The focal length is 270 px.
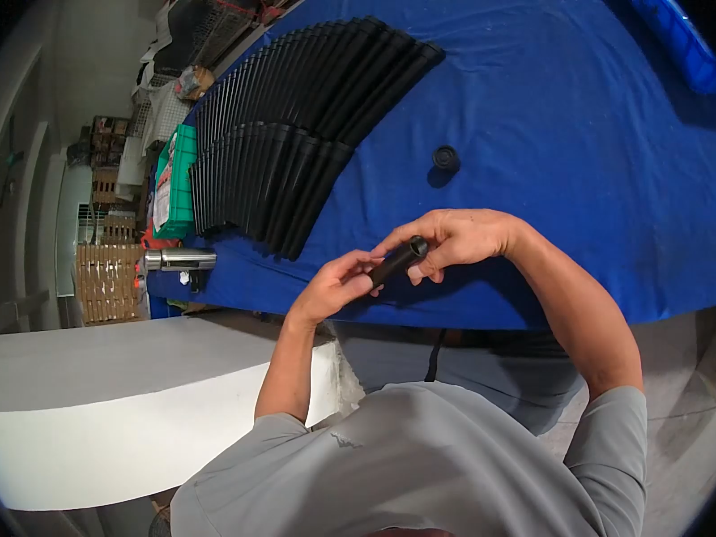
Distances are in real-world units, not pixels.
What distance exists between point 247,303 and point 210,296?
27.9 centimetres

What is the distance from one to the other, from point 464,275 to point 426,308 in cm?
8.8

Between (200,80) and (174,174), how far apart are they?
2629 millimetres

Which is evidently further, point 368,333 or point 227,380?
point 227,380

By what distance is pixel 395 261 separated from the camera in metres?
0.358

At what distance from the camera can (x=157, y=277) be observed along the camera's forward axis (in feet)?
4.260

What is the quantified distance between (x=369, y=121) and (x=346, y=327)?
0.445 m

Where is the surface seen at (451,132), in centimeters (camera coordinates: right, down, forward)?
(13.9, -20.3, 35.5)

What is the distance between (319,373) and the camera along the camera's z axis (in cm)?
129.7

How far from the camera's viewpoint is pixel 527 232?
249 millimetres

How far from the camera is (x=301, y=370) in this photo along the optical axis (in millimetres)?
403

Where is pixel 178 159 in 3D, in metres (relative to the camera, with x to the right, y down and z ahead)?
(-0.633, -0.390, 0.761)

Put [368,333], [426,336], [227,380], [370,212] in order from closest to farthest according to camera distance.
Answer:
[370,212], [426,336], [368,333], [227,380]

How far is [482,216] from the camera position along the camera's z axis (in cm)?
26.8

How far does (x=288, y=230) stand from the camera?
534 mm

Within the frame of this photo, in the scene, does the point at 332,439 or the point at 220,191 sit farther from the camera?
the point at 220,191

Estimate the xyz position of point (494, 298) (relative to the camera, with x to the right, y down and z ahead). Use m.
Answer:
(0.182, 0.040, 0.330)

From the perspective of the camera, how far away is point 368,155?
17.45 inches

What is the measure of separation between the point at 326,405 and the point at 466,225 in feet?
4.262

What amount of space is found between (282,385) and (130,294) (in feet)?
13.887

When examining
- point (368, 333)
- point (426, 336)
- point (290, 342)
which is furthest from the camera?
point (368, 333)

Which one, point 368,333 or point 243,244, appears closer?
point 368,333

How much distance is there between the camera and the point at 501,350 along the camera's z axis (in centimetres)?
41.9
